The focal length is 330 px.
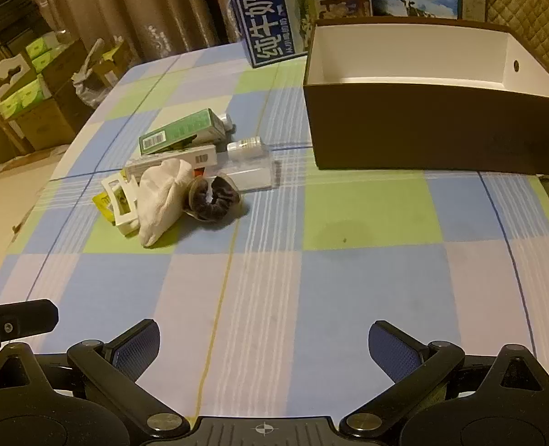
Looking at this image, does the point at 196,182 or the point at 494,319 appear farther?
the point at 196,182

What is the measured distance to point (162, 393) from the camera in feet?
0.89

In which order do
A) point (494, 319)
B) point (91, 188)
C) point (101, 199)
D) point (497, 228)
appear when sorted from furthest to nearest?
1. point (91, 188)
2. point (101, 199)
3. point (497, 228)
4. point (494, 319)

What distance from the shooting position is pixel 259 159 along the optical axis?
1.503 feet

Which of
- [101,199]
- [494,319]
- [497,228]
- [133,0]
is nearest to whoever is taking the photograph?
[494,319]

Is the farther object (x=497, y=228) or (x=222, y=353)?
(x=497, y=228)

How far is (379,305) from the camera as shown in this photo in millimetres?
293

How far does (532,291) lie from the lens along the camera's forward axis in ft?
0.86

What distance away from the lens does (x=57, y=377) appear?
0.233ft

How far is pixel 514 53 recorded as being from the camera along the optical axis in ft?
1.35

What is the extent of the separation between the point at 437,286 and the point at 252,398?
196 millimetres

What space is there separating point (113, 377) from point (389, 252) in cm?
30.3

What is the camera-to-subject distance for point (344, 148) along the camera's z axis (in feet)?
1.30

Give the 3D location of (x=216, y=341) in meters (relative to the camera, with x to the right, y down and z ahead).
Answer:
(-0.053, 0.109, 0.298)

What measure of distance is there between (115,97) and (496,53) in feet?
2.69

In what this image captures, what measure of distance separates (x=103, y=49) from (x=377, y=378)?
152.2cm

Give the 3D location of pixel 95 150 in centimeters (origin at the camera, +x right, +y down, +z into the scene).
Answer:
(-34.5, -14.5, 58.6)

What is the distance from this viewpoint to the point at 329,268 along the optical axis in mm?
329

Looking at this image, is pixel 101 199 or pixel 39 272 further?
pixel 101 199

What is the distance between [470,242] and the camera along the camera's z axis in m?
0.32

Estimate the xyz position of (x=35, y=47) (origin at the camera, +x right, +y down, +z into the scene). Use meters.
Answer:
(-1.125, -0.867, 1.169)

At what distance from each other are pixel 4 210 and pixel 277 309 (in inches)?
53.36

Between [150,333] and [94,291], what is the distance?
12.13 inches
